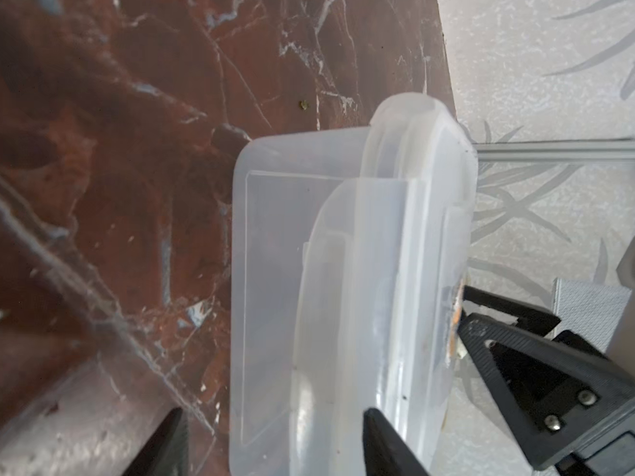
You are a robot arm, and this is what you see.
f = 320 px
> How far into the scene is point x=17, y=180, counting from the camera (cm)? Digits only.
7.1
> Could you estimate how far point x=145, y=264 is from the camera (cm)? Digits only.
10.4
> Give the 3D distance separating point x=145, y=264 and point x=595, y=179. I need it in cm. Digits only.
90.9
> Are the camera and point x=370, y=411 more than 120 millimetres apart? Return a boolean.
False
